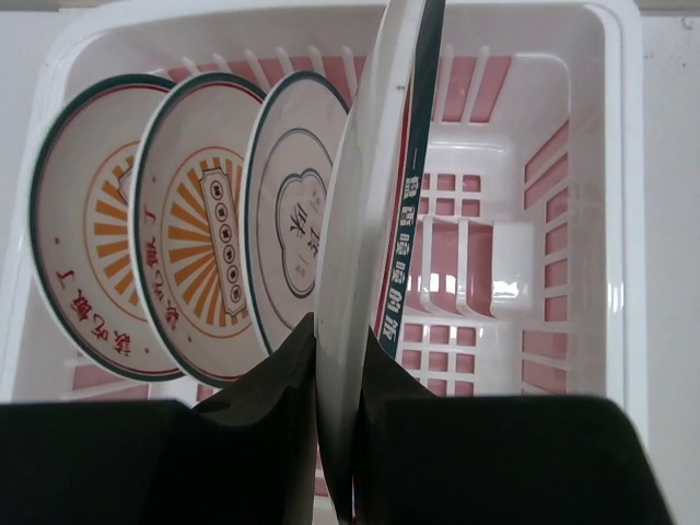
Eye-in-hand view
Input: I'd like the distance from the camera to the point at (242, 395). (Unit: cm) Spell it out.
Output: Eight centimetres
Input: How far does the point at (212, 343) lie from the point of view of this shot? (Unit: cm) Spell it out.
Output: Twenty-four centimetres
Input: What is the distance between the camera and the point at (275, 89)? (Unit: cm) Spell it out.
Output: Nineteen centimetres
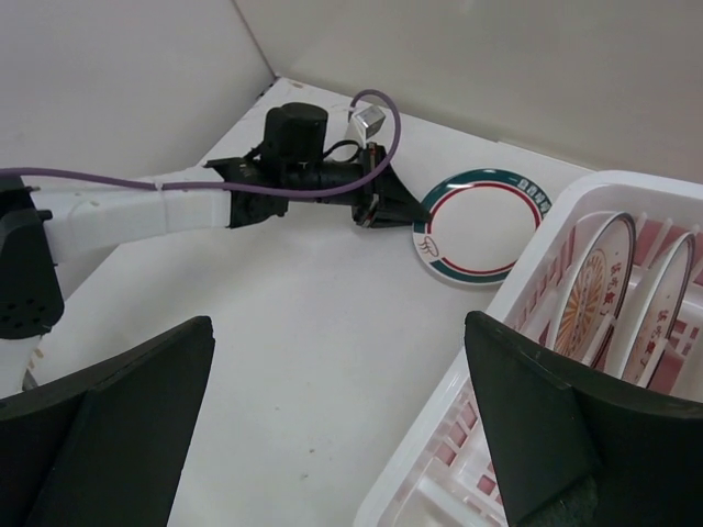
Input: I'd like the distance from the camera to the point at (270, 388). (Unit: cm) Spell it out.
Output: Fifty-five centimetres
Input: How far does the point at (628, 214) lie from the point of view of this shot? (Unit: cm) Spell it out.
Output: Thirty-six centimetres
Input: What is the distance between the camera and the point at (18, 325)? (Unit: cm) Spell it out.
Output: Thirty-nine centimetres
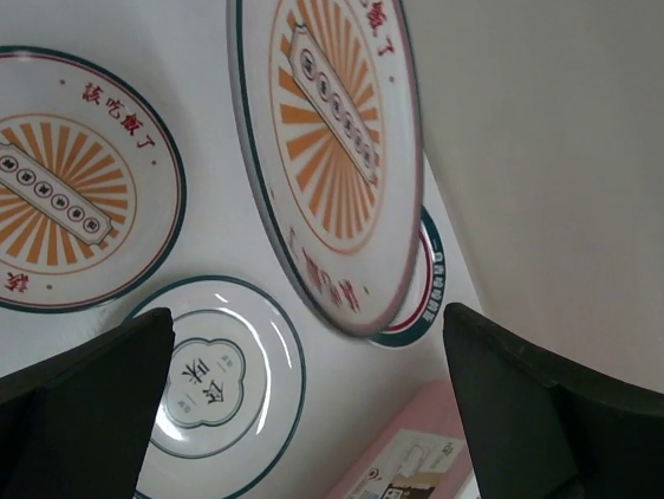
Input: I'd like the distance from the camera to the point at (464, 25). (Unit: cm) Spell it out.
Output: Fifty centimetres
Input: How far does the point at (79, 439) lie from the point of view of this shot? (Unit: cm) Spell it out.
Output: Nine centimetres
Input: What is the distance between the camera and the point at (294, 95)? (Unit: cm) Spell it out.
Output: Sixteen centimetres
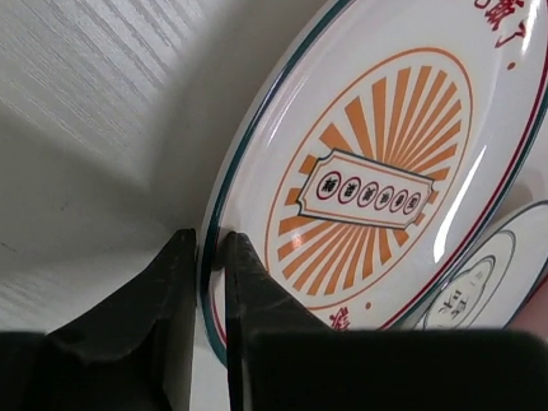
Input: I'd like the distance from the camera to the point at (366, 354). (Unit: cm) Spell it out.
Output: Three centimetres
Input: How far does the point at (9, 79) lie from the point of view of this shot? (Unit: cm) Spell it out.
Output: Nine centimetres
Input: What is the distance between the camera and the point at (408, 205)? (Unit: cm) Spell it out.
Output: Twenty-two centimetres
